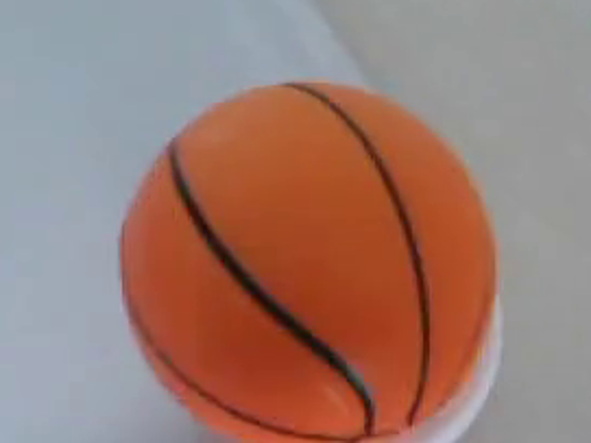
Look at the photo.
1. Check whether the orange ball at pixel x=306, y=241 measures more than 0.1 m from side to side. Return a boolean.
False
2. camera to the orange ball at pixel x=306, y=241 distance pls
About 146 mm.
